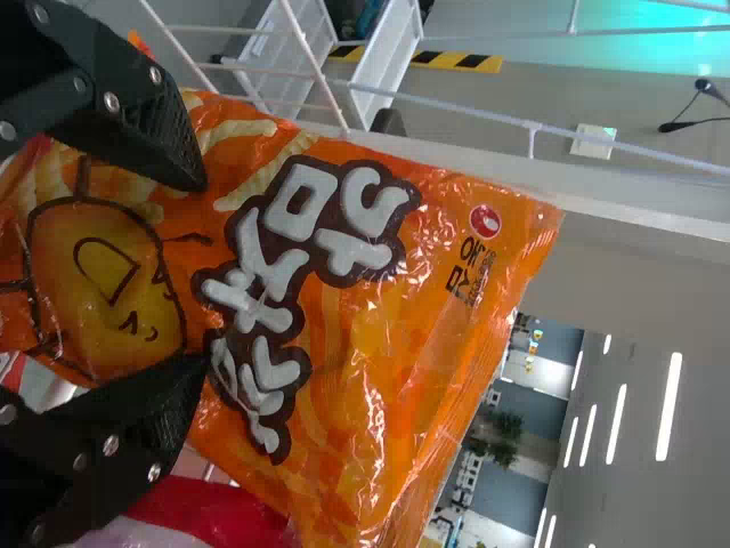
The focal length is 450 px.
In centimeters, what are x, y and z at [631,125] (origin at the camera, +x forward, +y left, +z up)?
(142.1, -83.3, 46.8)

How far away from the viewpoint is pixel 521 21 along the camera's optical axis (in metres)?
1.694

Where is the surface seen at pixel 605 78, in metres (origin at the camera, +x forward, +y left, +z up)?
(1.510, -0.797, 0.656)

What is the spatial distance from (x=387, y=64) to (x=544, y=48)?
1.979ft

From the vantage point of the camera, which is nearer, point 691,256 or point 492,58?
point 691,256

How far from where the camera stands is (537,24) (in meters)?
1.665

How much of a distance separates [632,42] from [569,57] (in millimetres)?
197

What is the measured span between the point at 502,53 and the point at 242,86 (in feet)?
3.147

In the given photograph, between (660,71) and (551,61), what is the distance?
1.144ft

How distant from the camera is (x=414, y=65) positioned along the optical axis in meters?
1.763

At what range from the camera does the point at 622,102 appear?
146.0 centimetres

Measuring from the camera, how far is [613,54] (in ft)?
5.013

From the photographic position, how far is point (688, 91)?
1402 millimetres

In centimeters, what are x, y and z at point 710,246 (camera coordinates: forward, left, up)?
(120.4, -92.0, 6.9)

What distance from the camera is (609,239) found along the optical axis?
129.0cm

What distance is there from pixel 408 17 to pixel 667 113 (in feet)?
3.016

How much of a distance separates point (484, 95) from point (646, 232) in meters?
0.738

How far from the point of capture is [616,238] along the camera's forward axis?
1283mm

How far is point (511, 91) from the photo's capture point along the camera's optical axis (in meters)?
1.595
